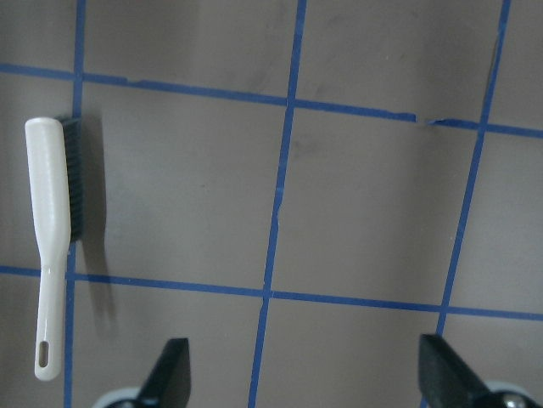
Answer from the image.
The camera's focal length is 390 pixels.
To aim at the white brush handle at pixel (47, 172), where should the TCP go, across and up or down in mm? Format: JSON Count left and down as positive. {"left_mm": 249, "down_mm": -68}
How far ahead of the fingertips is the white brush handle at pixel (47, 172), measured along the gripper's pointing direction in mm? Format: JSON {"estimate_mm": 259}
